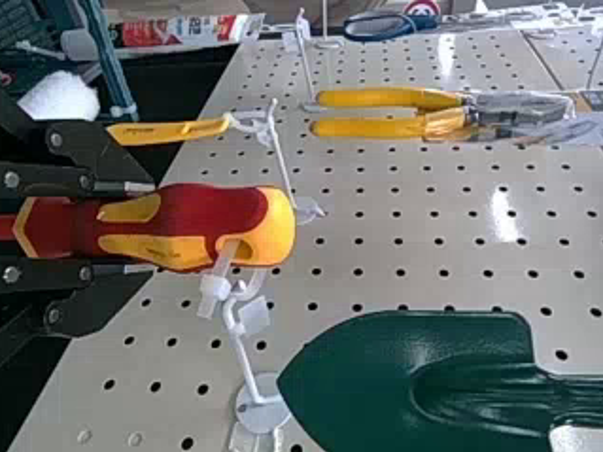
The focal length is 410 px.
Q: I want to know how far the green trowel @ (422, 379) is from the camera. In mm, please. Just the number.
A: 148
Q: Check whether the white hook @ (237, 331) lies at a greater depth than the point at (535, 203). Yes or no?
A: no
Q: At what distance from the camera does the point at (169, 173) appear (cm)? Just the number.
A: 39.9
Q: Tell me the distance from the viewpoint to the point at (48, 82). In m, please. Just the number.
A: 0.301
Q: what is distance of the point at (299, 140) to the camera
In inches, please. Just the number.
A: 16.2
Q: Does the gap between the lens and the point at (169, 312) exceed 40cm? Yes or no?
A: no
